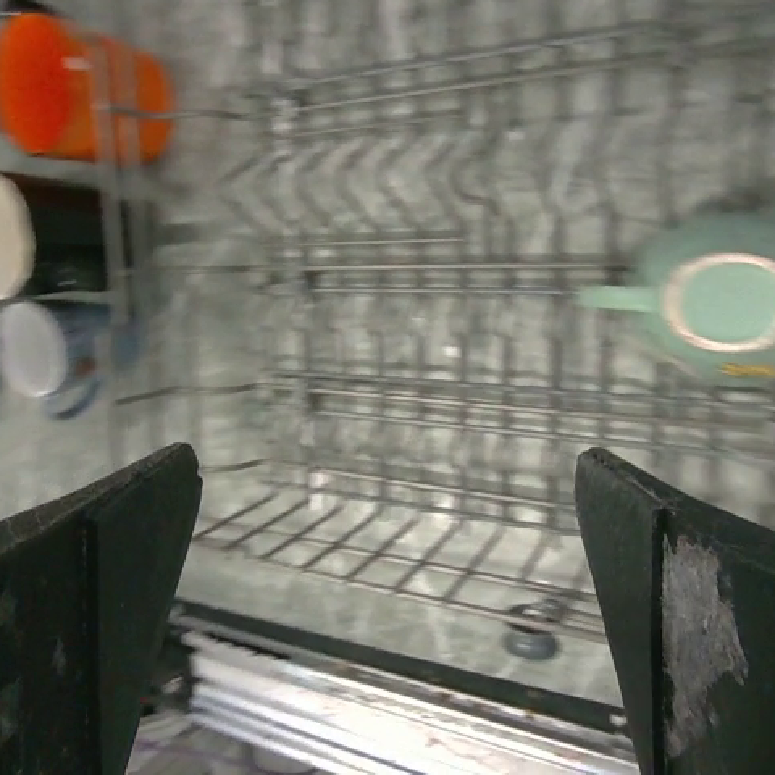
(1) What is the remaining forward travel for the fingers to reach the mint-green mug at 733,297?
a) 4.4 in
b) 7.6 in
c) 1.5 in
d) 2.6 in
Solution: a) 4.4 in
(2) Relative to my gripper, is the mint-green mug at 733,297 on the left or the right?
a) left
b) right
Solution: b) right
(3) Give the along-axis distance from the fingertip plane to the orange mug at 46,89.
a) 13.7 in
b) 8.4 in
Solution: a) 13.7 in
(4) I need to line up with the orange mug at 46,89. How far sideways?
a) left: 9.8 in
b) right: 9.8 in
Solution: a) left: 9.8 in
(5) How long is a straight line from the fingertips to the dish rack at 393,186?
a) 11.3 in
b) 17.0 in
Solution: a) 11.3 in
